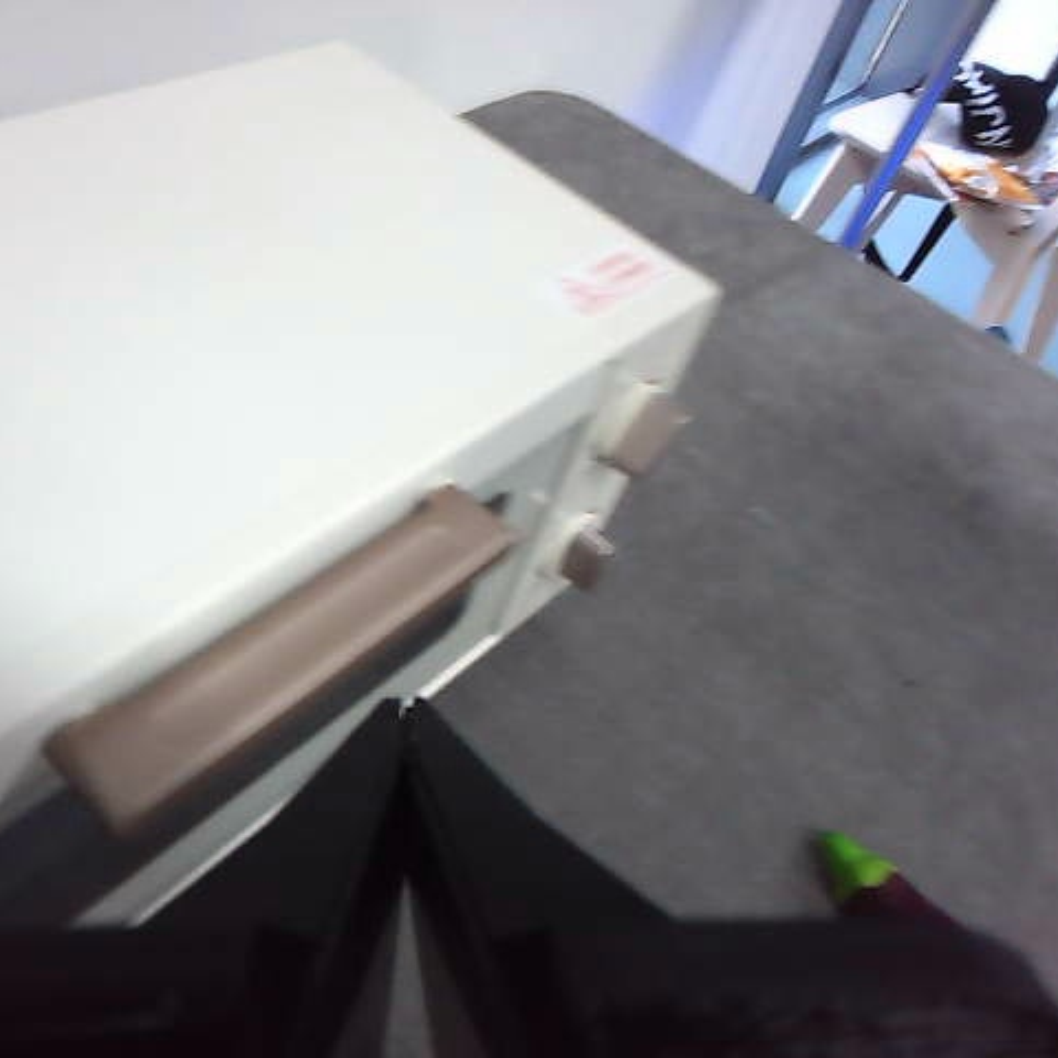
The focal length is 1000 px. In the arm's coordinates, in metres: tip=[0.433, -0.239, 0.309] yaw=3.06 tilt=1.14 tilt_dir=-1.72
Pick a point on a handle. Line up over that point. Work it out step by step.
Handle: pixel (137, 750)
Spot straight below the gripper: (341, 1007)
Offset right in the image ≈ -0.047 m
Offset up in the image ≈ 0.053 m
Image right, in the arm's axes = (cos(yaw), sin(yaw)) = (cos(3.06), sin(3.06)) = (-0.997, 0.082)
Image up, in the arm's axes = (-sin(yaw), cos(yaw)) = (-0.082, -0.997)
Move = offset right * image right + offset up * image up = -0.047 * (-0.997, 0.082) + 0.053 * (-0.082, -0.997) = (0.043, -0.057) m
Target = tip + move = (0.433, -0.239) + (0.043, -0.057) = (0.476, -0.296) m
Distance to move = sqrt(0.043^2 + (-0.057)^2) = 0.071 m
Already lined up (within 0.02 m)? 0.071 >= 0.02, so no
